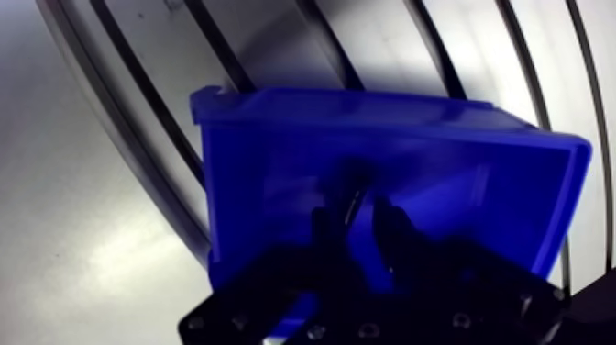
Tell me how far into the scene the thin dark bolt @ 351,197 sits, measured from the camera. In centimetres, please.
19.5 centimetres.
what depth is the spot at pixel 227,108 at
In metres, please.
0.131 metres.
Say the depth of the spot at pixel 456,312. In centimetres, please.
8.2 centimetres.
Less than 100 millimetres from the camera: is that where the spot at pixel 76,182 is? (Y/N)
N.
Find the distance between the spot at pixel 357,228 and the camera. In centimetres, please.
20.4 centimetres.
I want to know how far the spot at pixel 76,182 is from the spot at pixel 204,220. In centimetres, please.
9.1 centimetres.
